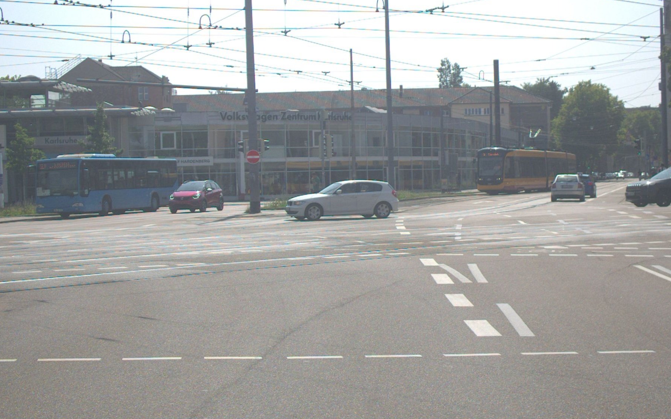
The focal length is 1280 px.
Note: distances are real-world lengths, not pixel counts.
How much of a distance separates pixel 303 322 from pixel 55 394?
512 centimetres

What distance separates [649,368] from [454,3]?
70.7 ft

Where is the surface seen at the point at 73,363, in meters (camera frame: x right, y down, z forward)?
(-2.22, 1.30, 10.83)

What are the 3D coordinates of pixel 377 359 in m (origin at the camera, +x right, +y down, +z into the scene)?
(0.36, 1.31, 11.24)

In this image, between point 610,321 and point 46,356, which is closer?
point 46,356

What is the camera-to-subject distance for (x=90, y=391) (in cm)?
946

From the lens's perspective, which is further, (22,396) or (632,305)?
(632,305)

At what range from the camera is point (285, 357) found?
11.2 metres

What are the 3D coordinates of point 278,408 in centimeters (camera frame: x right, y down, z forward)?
(-40, 137, 884)

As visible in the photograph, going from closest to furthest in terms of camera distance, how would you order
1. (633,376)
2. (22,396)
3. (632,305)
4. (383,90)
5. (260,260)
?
(22,396) → (633,376) → (632,305) → (260,260) → (383,90)

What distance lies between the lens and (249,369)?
10.5 metres

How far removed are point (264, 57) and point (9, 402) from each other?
4711 centimetres

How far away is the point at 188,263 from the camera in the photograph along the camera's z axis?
22.5m

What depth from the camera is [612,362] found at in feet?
36.1

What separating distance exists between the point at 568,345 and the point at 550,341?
0.22 meters

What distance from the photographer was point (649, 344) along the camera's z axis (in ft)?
39.9

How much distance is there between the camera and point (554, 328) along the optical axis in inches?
539

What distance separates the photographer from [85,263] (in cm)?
2338

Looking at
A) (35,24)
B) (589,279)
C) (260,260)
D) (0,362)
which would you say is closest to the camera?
(0,362)

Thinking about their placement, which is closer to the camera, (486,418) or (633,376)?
(486,418)

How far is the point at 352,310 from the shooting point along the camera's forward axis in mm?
15345

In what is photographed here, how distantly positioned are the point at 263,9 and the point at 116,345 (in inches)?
1751

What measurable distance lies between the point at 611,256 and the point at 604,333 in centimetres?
1062
